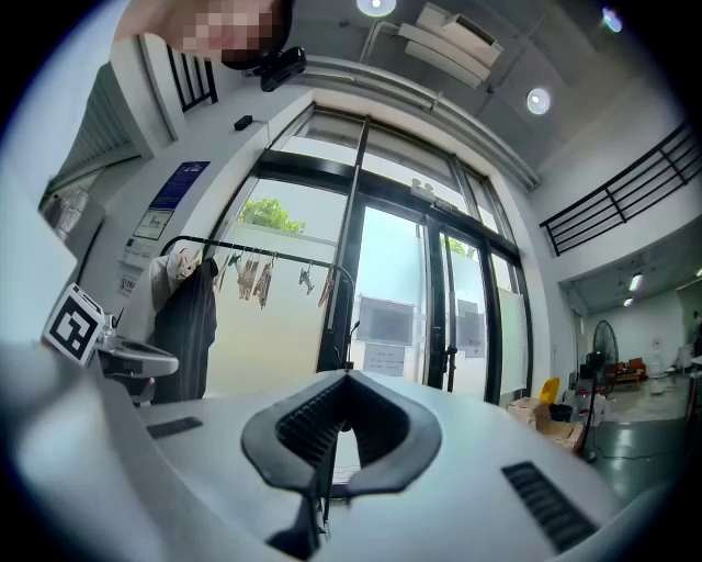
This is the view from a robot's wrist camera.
50 cm — is the point at column 372, row 327 closer than that to the camera? Answer yes or no. Answer: No.
Estimate the distance between the camera and the point at column 371, row 407. Answer: Around 8.1 cm.
Please report the distance between the lens and the point at column 360, row 276. Answer: Around 116.6 cm.
quick q: the point at column 426, row 206 under 310 cm from the cam? Answer yes or no. Answer: Yes.
Using depth, how far is the point at column 372, row 327 from the point at column 426, row 206? Answer: Around 129.1 cm.
